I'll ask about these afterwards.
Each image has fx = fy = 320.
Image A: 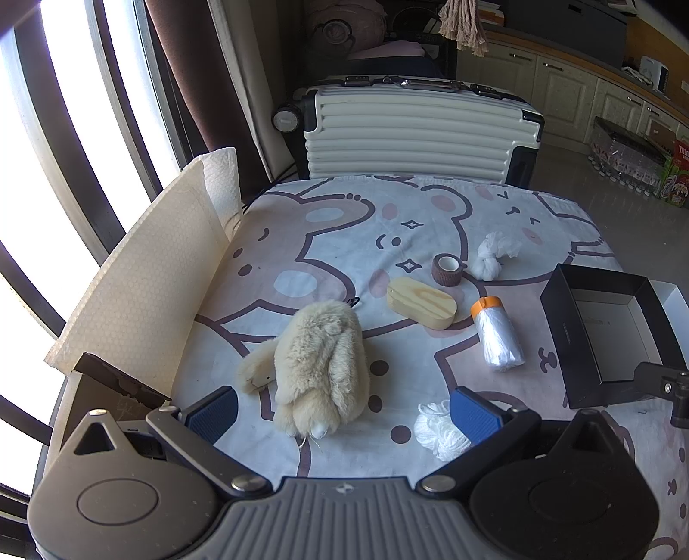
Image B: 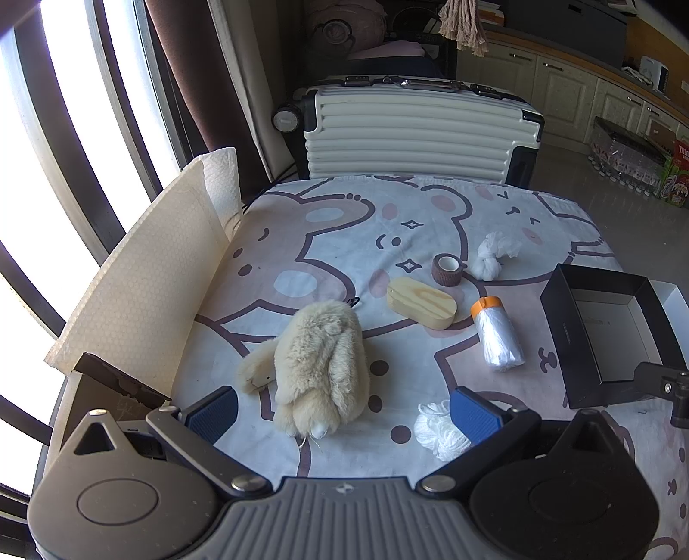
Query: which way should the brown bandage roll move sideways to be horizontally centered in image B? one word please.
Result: left
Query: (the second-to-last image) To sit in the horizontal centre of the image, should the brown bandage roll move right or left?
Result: left
